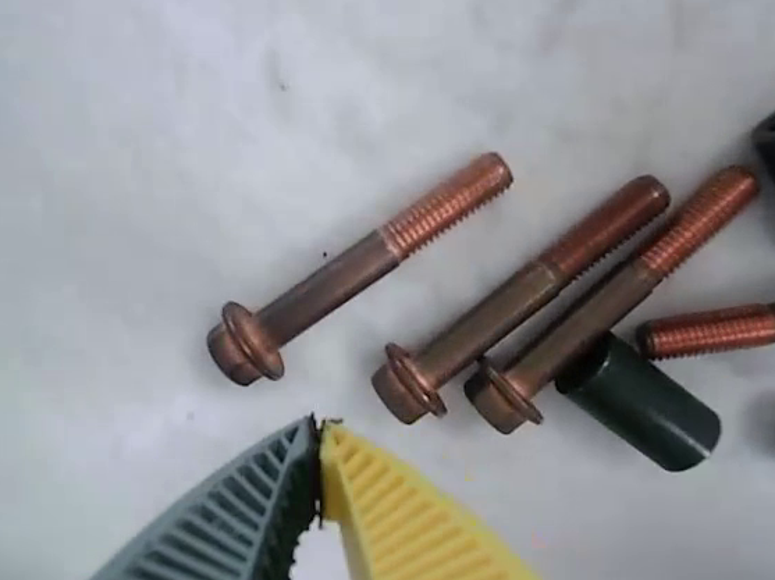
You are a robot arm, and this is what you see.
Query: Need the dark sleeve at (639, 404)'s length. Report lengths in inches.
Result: 1.5 inches.
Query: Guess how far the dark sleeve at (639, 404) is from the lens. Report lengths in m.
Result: 0.145 meters.
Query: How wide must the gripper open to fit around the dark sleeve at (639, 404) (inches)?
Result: 0.7 inches.
